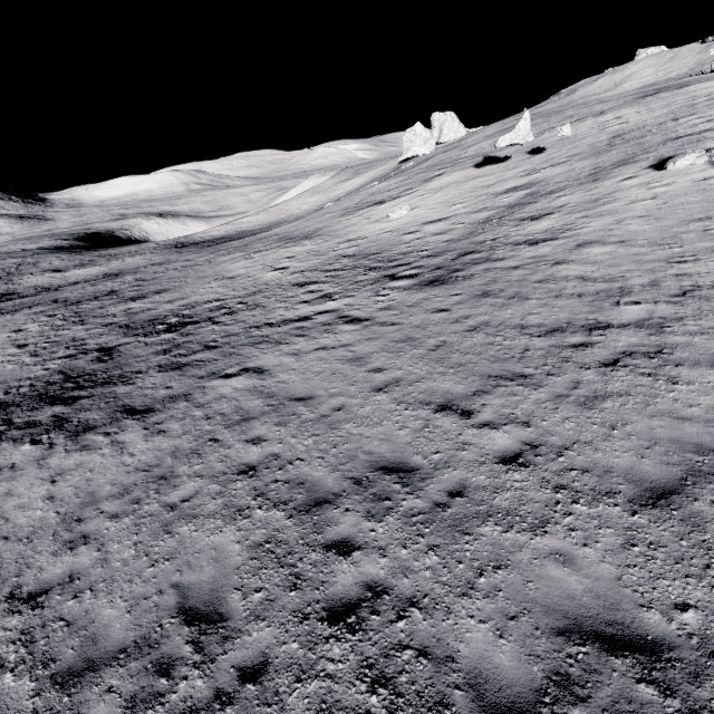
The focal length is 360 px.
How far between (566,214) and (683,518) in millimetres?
17619

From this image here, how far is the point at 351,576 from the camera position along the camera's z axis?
18.6 feet

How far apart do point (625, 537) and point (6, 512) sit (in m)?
13.1

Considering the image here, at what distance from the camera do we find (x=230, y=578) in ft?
20.0

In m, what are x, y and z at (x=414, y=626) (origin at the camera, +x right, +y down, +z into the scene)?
(0.78, 3.68, 4.88)

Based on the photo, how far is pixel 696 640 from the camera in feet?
13.6

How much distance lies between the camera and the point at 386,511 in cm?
661

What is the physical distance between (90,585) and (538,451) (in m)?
8.76

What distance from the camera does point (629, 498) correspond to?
5.79m

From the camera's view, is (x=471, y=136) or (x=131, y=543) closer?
(x=131, y=543)

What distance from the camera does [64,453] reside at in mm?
10648

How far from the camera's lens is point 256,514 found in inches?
283

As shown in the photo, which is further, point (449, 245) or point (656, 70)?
point (656, 70)

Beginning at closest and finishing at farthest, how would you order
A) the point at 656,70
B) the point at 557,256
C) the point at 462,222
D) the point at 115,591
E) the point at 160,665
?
1. the point at 160,665
2. the point at 115,591
3. the point at 557,256
4. the point at 462,222
5. the point at 656,70

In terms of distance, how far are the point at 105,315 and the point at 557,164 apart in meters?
34.9

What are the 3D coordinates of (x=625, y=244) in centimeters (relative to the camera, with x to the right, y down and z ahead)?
(1065, -445, 1416)

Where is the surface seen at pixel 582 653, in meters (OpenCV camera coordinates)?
(2.69, 3.53, 4.25)

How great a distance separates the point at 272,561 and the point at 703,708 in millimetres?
5621

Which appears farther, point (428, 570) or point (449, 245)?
point (449, 245)

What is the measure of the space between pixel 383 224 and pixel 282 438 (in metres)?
24.1

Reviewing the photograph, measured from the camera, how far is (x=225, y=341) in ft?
53.0

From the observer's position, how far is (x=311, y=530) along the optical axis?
6.59 meters

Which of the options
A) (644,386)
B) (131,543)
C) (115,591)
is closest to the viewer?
(115,591)
